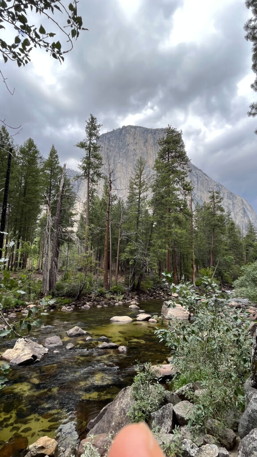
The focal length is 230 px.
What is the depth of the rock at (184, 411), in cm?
304.1
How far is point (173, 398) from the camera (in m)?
3.662
